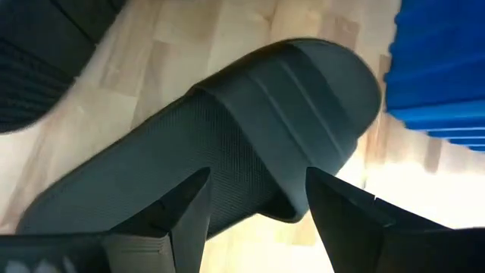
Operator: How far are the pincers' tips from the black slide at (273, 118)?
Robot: 2 in.
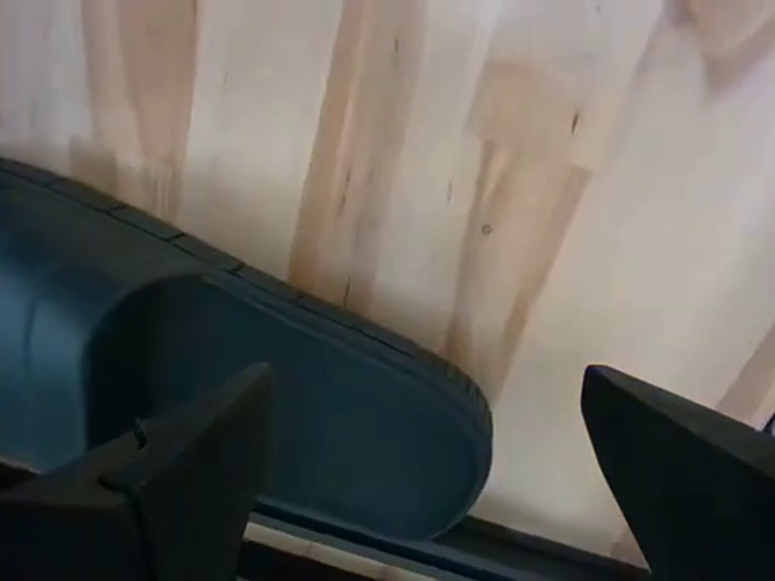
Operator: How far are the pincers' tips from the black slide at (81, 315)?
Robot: 4 in.
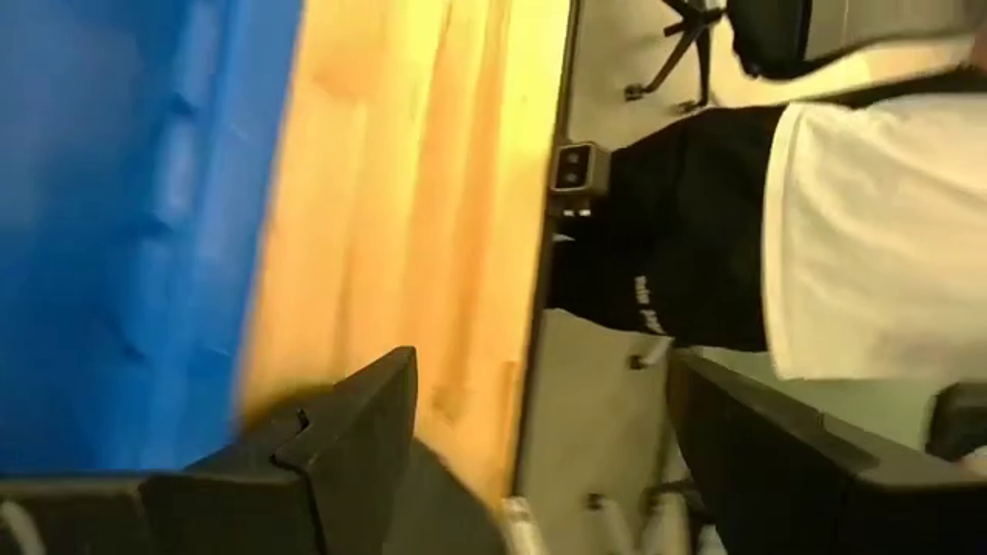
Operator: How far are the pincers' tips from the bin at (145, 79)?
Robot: 11 in.
